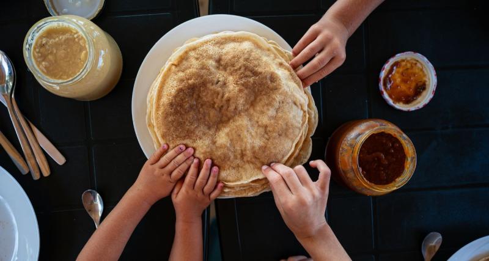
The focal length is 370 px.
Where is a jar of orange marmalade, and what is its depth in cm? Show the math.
Location: (370, 156)
Opposite edges: (326, 148), (415, 164)
Apparent size = sqrt((415 - 326)^2 + (164 - 148)^2) = 90 px
True size ≈ 13.0 cm
Distance from the camera = focal length * true size / apparent size = 370 * 13.0 / 90 = 53.4 cm
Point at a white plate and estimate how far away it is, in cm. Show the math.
Location: (167, 50)
Opposite edges: (132, 104), (237, 16)
Apparent size = sqrt((237 - 132)^2 + (104 - 16)^2) = 137 px
True size ≈ 19.9 cm
Distance from the camera = focal length * true size / apparent size = 370 * 19.9 / 137 = 53.7 cm
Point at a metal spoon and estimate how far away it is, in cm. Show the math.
Location: (93, 205)
Opposite edges: (88, 189), (98, 227)
Apparent size = sqrt((98 - 88)^2 + (227 - 189)^2) = 39 px
True size ≈ 6.2 cm
Distance from the camera = focal length * true size / apparent size = 370 * 6.2 / 39 = 58.8 cm
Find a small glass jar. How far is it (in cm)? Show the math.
Location: (93, 68)
Opposite edges: (28, 32), (117, 81)
Apparent size = sqrt((117 - 28)^2 + (81 - 32)^2) = 102 px
True size ≈ 14.3 cm
Distance from the camera = focal length * true size / apparent size = 370 * 14.3 / 102 = 51.9 cm
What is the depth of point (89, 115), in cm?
59.4
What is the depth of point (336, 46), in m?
0.530
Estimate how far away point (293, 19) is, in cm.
59.9
